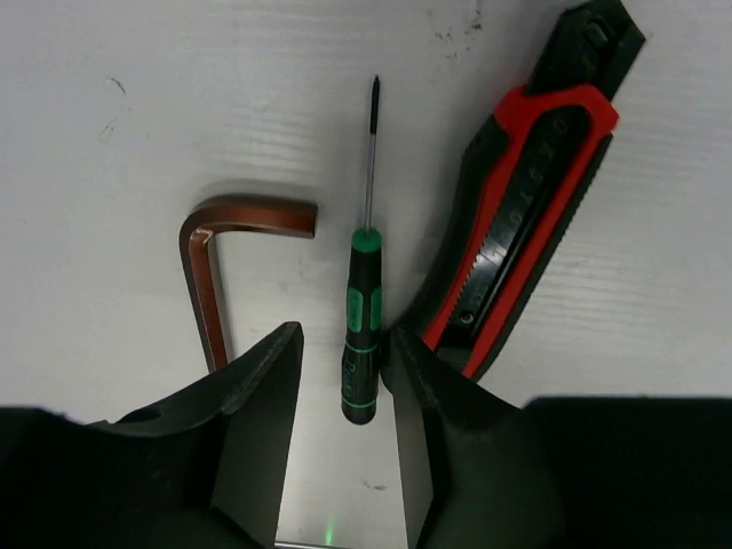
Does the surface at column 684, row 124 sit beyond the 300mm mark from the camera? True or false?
False
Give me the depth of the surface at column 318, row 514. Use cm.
About 34.0cm
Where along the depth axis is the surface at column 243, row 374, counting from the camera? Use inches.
About 3.8in
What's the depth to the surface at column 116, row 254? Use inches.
About 6.6in
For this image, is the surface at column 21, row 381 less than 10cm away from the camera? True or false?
False
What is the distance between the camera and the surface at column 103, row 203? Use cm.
About 15.1cm
